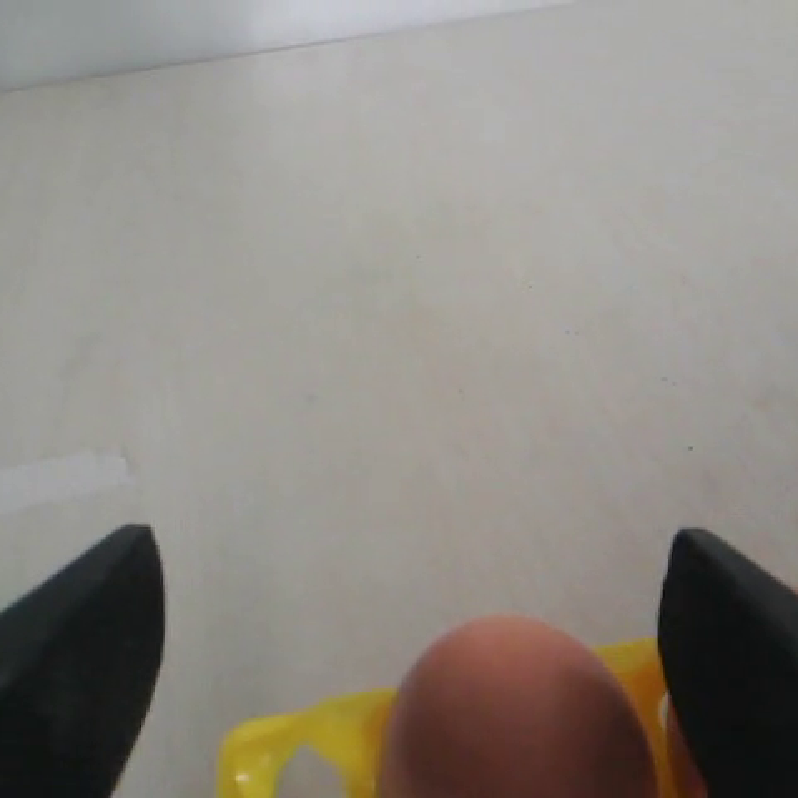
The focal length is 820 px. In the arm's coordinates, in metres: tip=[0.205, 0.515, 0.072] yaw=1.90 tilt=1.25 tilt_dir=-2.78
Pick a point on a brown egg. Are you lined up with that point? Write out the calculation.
Brown egg: pixel (501, 707)
Spot straight below the gripper: (425, 629)
Gap right in the image ≈ 0.010 m
Gap up in the image ≈ -0.016 m
Image right, in the arm's axes = (cos(yaw), sin(yaw)) = (cos(1.90), sin(1.90)) = (-0.323, 0.946)
Image up, in the arm's axes = (-sin(yaw), cos(yaw)) = (-0.946, -0.323)
Move = gap right · image right + gap up · image up = 0.010 · (-0.323, 0.946) + (-0.016) · (-0.946, -0.323) = (0.012, 0.015) m
Goal = tip + move = (0.205, 0.515) + (0.012, 0.015) = (0.217, 0.530) m
Distance to move = √(0.012² + 0.015²) = 0.019 m
Lined up (within 0.02 m)? 0.019 < 0.02, so yes
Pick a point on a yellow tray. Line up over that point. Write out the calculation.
Yellow tray: pixel (268, 757)
Spot straight below the gripper: (425, 629)
Gap right in the image ≈ -0.032 m
Gap up in the image ≈ 0.000 m
Image right, in the arm's axes = (cos(yaw), sin(yaw)) = (cos(1.90), sin(1.90)) = (-0.323, 0.946)
Image up, in the arm's axes = (-sin(yaw), cos(yaw)) = (-0.946, -0.323)
Move = gap right · image right + gap up · image up = -0.032 · (-0.323, 0.946) + 0.000 · (-0.946, -0.323) = (0.010, -0.030) m
Goal = tip + move = (0.205, 0.515) + (0.010, -0.030) = (0.215, 0.485) m
Distance to move = √(0.010² + (-0.030)²) = 0.032 m
Lined up before moving (within 0.02 m)? 0.032 ≥ 0.02, so no
